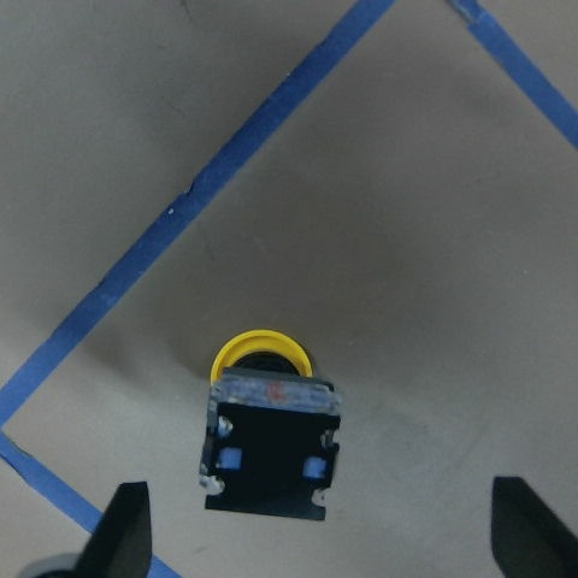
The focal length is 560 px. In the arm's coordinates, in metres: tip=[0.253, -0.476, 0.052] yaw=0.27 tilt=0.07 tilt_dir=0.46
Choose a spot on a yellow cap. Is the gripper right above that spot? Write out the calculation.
Yellow cap: at (258, 340)
Where the gripper would land: (316, 491)
Error right in the picture ~ -0.014 m
Error up in the picture ~ 0.034 m
Picture right, in the arm's axes = (cos(yaw), sin(yaw)) = (cos(0.27), sin(0.27)) = (0.964, 0.267)
Picture up, in the arm's axes = (-sin(yaw), cos(yaw)) = (-0.267, 0.964)
Move = error right * picture right + error up * picture up = -0.014 * (0.964, 0.267) + 0.034 * (-0.267, 0.964) = (-0.023, 0.029) m
New position = tip + move = (0.253, -0.476) + (-0.023, 0.029) = (0.230, -0.447) m
Distance to move = sqrt((-0.023)**2 + 0.029**2) = 0.037 m
Lined up (within 0.02 m)? 0.037 >= 0.02, so no
